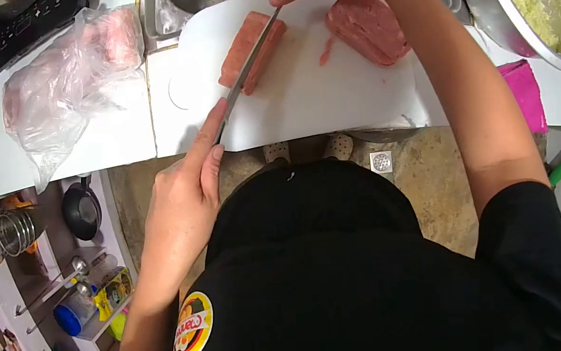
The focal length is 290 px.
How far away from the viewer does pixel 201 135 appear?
26.0cm

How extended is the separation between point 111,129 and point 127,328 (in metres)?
0.275

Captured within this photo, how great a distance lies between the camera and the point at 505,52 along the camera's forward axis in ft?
0.990

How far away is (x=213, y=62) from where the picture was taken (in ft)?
1.128

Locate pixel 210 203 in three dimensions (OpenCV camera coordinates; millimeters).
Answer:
(-63, 24, 258)

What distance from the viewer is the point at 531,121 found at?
0.313 metres

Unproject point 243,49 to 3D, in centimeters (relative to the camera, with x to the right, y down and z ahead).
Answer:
(-4.0, -13.6, 29.1)

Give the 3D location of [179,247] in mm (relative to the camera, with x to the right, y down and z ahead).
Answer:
(-91, 63, 244)

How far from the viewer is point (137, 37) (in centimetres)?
31.6

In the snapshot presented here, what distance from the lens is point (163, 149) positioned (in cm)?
37.5

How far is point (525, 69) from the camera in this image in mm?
295

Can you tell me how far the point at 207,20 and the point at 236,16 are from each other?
1.51 inches

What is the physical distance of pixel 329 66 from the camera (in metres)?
0.332

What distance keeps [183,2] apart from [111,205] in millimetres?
1182

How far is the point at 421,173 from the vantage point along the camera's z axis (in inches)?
47.77

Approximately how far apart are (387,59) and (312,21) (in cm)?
10.1

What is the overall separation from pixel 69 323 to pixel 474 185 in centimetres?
145.8
